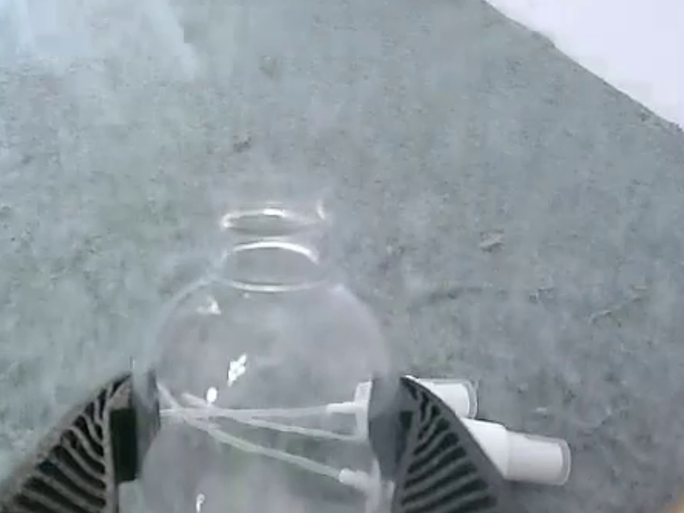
Estimate how far from the lens pixel (25, 484) is.
Answer: Depth: 89 mm.
Is pixel (433, 251) farther from the camera than pixel (102, 311)? Return a boolean.
Answer: True
Find the depth of pixel (623, 122).
Answer: Roughly 413 mm from the viewpoint.
How much distance lies between pixel (623, 122) and pixel (25, 484), point to point?
Answer: Just about 397 mm.
what is distance of pixel (434, 325) to the camera
Answer: Depth: 300 mm.
How much distance separates the camera from pixel (189, 201)?
Answer: 316 mm from the camera.
How far is pixel (338, 141) from where the picture was taken?
Answer: Estimated at 356 mm.
